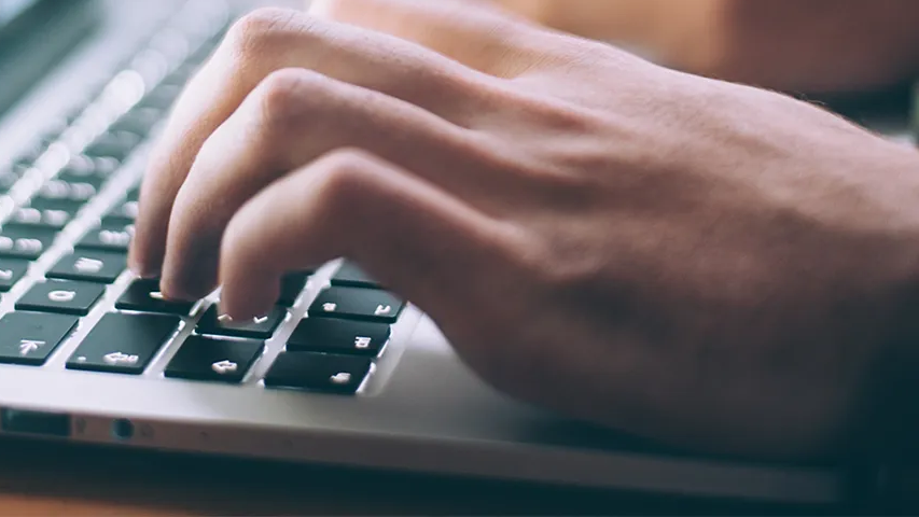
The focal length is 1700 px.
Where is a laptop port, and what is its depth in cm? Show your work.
Pixel: (35, 422)
Opposite edges: (0, 419), (67, 425)
Span in pixels = √((67 − 0)² + (425 − 419)²) = 67 px
True span ≈ 1.3 cm
Depth = focal length × true span ÷ span in pixels = 1700 × 1.3 ÷ 67 = 33.0 cm
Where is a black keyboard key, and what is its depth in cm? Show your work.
Pixel: (123, 343)
Opposite edges: (65, 365), (179, 322)
Span in pixels = √((179 − 65)² + (365 − 322)²) = 122 px
True span ≈ 2.4 cm
Depth = focal length × true span ÷ span in pixels = 1700 × 2.4 ÷ 122 = 33.4 cm
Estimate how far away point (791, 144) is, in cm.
33.3
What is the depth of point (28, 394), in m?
0.32
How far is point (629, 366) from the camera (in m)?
0.30
